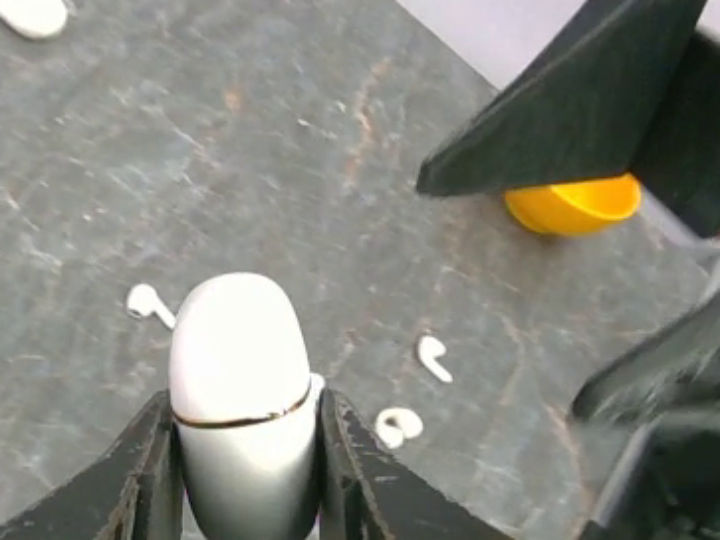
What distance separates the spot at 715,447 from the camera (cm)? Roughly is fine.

50 cm.

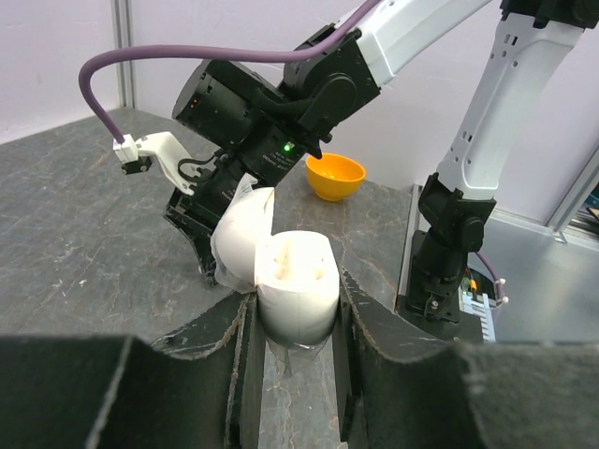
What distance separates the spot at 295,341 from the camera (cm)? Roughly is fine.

10 cm.

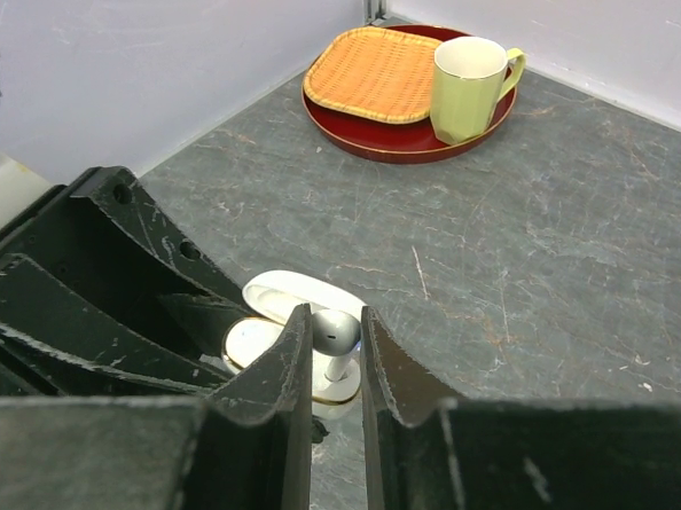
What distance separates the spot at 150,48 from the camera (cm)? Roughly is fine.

60 cm.

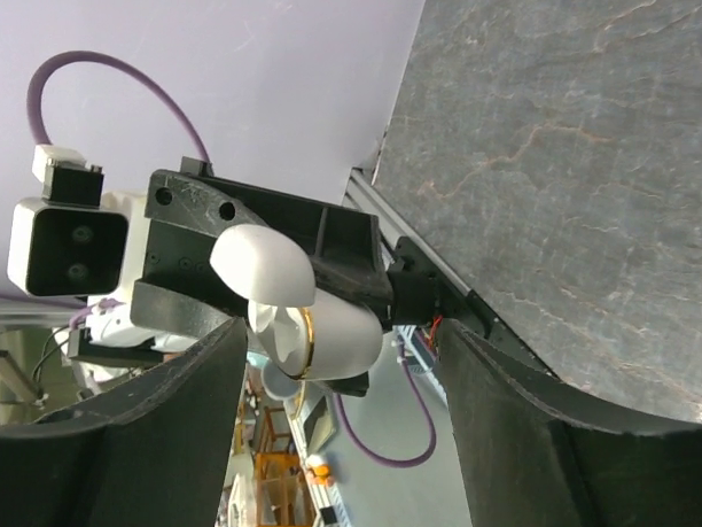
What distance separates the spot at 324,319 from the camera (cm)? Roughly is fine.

12 cm.

